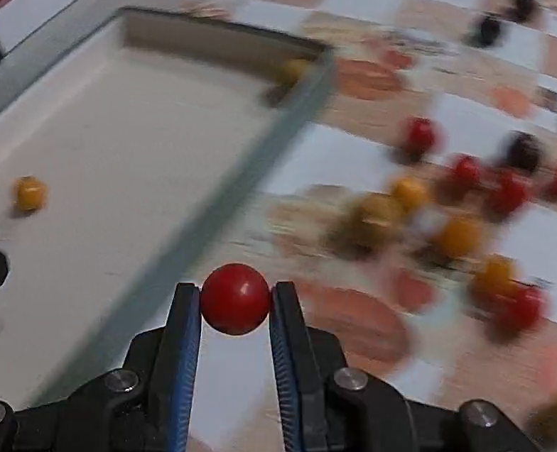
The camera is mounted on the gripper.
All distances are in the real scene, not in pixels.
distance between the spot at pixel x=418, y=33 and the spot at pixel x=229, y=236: 9 in
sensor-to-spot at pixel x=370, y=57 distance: 12 in
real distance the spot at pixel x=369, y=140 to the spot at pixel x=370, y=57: 3 in
